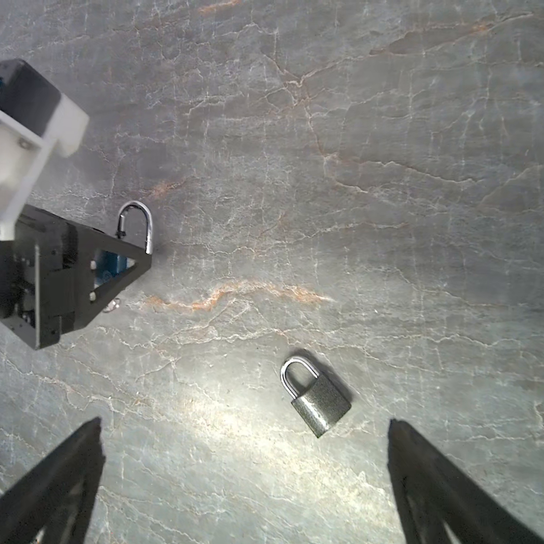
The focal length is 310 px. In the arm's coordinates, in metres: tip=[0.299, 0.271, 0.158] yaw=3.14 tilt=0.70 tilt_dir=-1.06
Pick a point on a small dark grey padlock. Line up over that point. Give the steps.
Small dark grey padlock: pixel (323, 405)
Where the gripper would land: (316, 361)
Gap right in the image ≈ 0.006 m
Gap up in the image ≈ -0.025 m
Image right, in the arm's axes = (cos(yaw), sin(yaw)) = (cos(3.14), sin(3.14)) = (-1.000, 0.002)
Image up, in the arm's axes = (-sin(yaw), cos(yaw)) = (-0.002, -1.000)
Move = gap right × image right + gap up × image up = 0.006 × (-1.000, 0.002) + (-0.025) × (-0.002, -1.000) = (-0.006, 0.025) m
Target = tip + move = (0.299, 0.271) + (-0.006, 0.025) = (0.293, 0.296) m
Distance to move = √((-0.006)² + 0.025²) = 0.026 m
Lined up before moving (within 0.02 m)? 0.026 ≥ 0.02, so no
